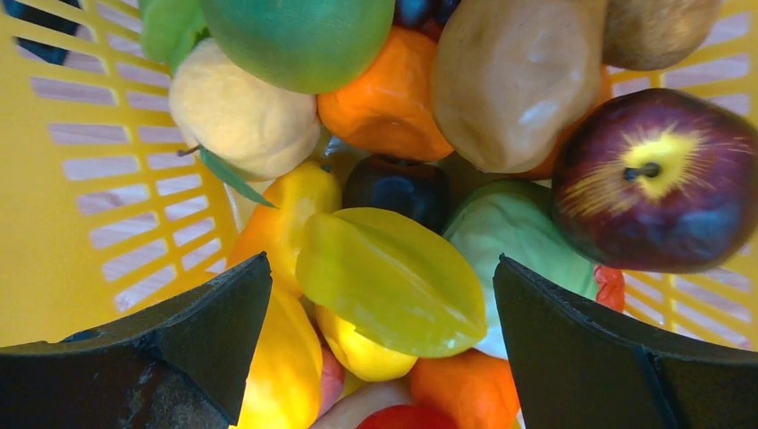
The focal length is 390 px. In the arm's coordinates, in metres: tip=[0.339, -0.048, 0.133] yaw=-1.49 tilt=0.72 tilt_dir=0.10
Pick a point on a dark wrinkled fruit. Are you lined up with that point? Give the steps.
Dark wrinkled fruit: at (403, 187)
Where the gripper would land if lowered vertically: (382, 255)
Error right in the picture ≈ 0.010 m
Error up in the picture ≈ 0.023 m
Picture right, in the arm's axes = (cos(yaw), sin(yaw)) = (cos(-1.49), sin(-1.49)) = (0.081, -0.997)
Picture up, in the arm's axes = (-sin(yaw), cos(yaw)) = (0.997, 0.081)
Move = error right × picture right + error up × picture up = 0.010 × (0.081, -0.997) + 0.023 × (0.997, 0.081) = (0.024, -0.008) m
New position = tip + move = (0.339, -0.048) + (0.024, -0.008) = (0.363, -0.056) m
Distance to move = √(0.024² + (-0.008)²) = 0.025 m
Lined up (within 0.02 m)? 0.025 ≥ 0.02, so no
